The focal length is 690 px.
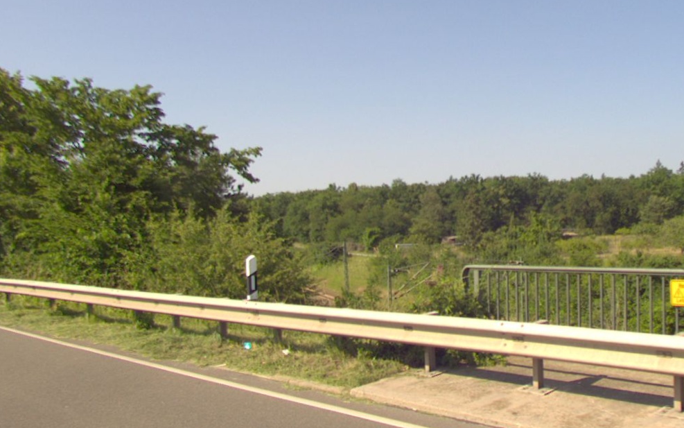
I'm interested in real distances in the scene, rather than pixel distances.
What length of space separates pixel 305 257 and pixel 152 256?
391 centimetres

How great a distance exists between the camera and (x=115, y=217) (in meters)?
20.9

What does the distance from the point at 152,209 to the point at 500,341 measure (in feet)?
167

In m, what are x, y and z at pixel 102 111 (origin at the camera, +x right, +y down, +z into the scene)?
(-7.93, -3.33, 24.72)

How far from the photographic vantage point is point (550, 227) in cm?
7436

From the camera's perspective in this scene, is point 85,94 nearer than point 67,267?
No

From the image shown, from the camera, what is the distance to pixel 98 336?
452 inches

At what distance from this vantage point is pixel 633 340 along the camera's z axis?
5034 mm

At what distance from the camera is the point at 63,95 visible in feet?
77.6

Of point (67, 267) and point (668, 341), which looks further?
point (67, 267)

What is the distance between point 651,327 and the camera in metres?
6.07

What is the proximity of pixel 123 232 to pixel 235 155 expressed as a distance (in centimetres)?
643

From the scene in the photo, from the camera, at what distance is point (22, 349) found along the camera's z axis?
10604 millimetres

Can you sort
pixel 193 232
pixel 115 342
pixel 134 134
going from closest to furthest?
pixel 115 342
pixel 193 232
pixel 134 134

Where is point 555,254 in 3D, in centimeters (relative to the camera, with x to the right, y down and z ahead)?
(2364, 434, 7416)

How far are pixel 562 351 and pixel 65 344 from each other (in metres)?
54.0

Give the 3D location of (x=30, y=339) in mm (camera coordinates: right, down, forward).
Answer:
(-4912, 1964, 11704)

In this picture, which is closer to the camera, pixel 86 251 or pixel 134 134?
pixel 86 251

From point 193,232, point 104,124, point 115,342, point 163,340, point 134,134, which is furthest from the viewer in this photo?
point 134,134

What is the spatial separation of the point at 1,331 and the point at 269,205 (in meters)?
43.6

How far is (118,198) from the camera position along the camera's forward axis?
74.4 ft

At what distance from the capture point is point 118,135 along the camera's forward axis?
2487 cm

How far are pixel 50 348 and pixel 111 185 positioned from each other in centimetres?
1342
